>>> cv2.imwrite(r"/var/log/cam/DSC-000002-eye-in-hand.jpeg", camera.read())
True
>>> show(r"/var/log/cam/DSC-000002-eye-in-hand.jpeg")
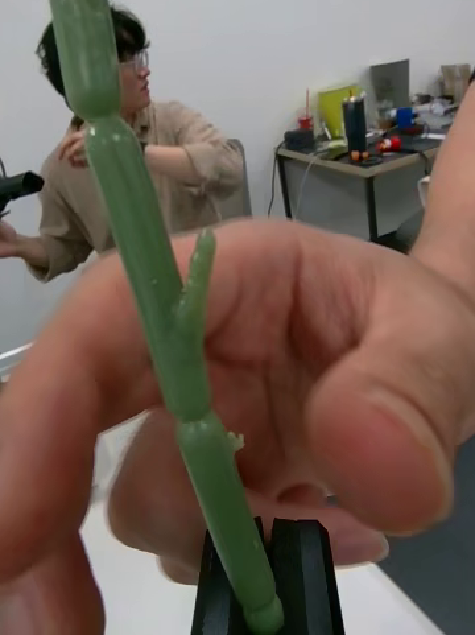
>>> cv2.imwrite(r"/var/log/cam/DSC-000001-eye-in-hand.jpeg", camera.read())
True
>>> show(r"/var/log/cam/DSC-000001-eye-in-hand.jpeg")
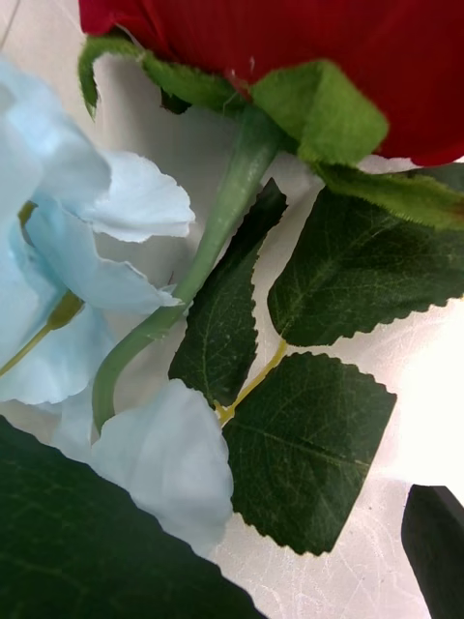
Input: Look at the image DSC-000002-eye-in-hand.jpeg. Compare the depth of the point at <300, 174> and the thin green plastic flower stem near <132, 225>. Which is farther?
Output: the point at <300, 174>
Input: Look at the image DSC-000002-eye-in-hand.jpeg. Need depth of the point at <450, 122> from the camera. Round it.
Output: 2.3 m
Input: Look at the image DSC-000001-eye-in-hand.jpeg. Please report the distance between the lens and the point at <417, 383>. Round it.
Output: 0.1 m
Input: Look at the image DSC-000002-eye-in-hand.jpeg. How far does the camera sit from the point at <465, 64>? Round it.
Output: 2.5 m
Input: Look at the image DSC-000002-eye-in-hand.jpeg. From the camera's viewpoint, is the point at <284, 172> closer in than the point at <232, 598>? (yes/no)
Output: no
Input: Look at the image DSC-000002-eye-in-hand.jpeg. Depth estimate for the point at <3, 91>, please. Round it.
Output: 1.8 m
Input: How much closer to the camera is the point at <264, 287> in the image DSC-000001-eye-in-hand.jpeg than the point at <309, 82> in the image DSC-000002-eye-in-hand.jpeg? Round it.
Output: 2.3 m
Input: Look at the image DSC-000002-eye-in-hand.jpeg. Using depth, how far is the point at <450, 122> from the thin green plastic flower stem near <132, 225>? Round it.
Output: 2.6 m
